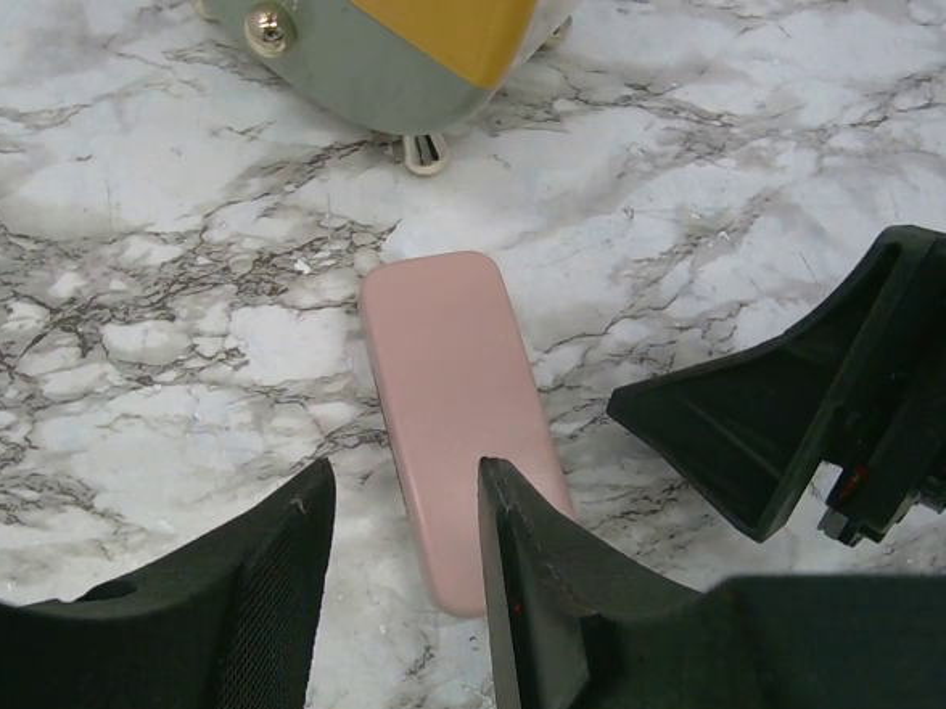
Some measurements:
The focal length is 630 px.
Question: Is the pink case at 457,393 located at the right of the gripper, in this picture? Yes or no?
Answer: Yes

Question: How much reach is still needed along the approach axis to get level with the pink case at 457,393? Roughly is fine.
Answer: 0.10 m

